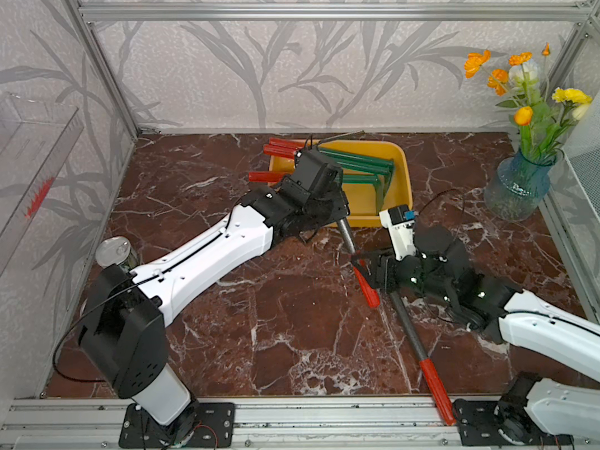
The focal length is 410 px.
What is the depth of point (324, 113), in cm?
123.7
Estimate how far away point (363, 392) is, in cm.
79.4
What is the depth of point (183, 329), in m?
0.869
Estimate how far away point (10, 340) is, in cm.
77.7
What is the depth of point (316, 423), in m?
0.764
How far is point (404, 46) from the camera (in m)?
1.064
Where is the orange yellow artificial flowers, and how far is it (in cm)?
(540, 118), 89.1 cm
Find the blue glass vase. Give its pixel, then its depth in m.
(524, 174), 0.932 m
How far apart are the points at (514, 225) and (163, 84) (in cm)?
100.1
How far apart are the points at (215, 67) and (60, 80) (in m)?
0.361
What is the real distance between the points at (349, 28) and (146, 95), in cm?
59.9
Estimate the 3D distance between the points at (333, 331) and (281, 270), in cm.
18.1
